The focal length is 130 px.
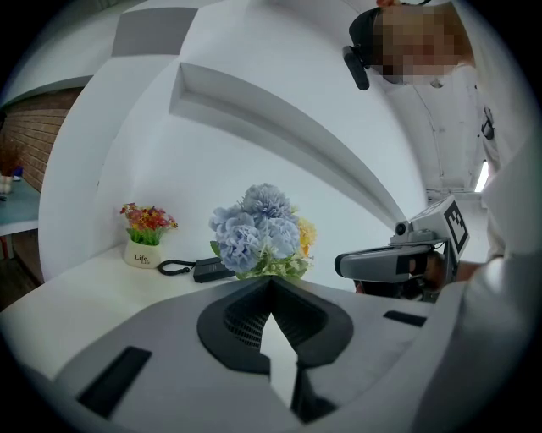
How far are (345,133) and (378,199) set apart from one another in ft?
2.63

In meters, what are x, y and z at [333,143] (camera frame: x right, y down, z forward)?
(0.320, -0.359, 0.558)

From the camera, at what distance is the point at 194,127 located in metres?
0.43

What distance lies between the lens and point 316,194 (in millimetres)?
674

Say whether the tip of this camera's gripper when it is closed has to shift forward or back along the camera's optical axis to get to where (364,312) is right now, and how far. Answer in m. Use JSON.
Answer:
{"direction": "back", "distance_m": 0.068}

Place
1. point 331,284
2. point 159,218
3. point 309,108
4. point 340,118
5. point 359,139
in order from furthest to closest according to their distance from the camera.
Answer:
point 331,284 > point 359,139 > point 340,118 > point 309,108 > point 159,218

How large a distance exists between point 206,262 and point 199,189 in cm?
27.8

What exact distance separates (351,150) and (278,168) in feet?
1.32

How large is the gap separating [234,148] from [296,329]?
58.6 centimetres

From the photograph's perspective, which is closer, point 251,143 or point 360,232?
point 251,143

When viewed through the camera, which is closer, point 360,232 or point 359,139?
point 359,139

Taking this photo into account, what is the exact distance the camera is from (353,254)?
116 mm

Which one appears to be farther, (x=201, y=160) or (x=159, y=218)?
(x=201, y=160)

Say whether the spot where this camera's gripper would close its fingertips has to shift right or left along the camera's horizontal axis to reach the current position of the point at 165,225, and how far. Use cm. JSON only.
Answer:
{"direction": "left", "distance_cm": 35.0}

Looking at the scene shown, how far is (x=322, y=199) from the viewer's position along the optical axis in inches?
27.24

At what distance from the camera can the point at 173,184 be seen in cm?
41.4

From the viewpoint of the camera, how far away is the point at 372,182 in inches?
29.54

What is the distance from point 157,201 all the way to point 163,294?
1.101ft

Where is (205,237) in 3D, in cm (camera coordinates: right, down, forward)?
(-25.2, 9.0, 46.5)

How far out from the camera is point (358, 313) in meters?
0.04

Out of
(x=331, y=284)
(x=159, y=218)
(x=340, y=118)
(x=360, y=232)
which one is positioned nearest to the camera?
(x=159, y=218)

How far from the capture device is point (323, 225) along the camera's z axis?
0.70 m

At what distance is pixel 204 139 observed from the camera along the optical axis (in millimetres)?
449

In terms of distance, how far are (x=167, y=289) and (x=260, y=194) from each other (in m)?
0.37

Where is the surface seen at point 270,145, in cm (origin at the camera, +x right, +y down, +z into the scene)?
(0.3, -32.4, 56.2)

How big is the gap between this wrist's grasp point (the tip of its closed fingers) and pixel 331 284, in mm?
880

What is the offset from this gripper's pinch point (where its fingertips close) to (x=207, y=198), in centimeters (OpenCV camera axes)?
(-25.2, -11.5, 35.5)
